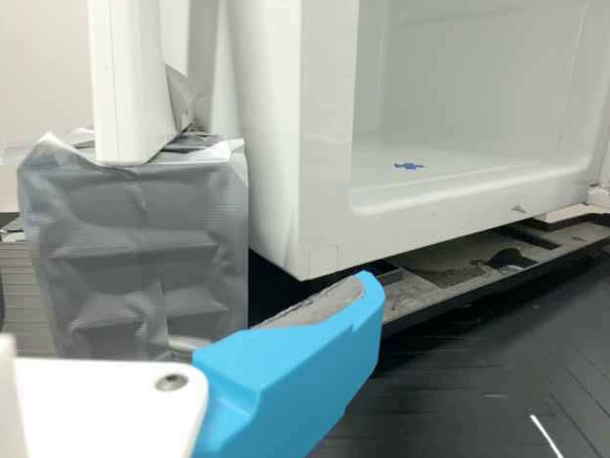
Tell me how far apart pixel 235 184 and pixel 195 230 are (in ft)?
0.10

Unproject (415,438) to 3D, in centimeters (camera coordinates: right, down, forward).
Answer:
(4.7, 9.0, 18.4)

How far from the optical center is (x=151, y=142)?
18.9cm

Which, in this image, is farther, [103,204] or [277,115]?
[277,115]

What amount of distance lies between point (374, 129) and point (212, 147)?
1.362 ft

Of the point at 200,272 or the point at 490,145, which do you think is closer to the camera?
the point at 200,272

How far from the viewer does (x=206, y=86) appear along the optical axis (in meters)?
0.29

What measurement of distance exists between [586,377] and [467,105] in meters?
0.33

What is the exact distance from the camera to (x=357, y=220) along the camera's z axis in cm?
23.8

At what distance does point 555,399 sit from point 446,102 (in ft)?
1.20

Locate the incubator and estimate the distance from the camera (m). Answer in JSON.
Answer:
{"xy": [414, 221], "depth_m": 0.263}

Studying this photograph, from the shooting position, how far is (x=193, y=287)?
20.9cm

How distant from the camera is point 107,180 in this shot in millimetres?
183

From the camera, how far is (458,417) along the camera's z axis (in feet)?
0.64

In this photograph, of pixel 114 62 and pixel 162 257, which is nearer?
pixel 114 62

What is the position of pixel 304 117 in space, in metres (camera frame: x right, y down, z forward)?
(0.000, -0.054, 0.206)

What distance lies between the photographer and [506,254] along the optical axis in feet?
1.00

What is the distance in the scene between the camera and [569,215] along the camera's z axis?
38.9 cm
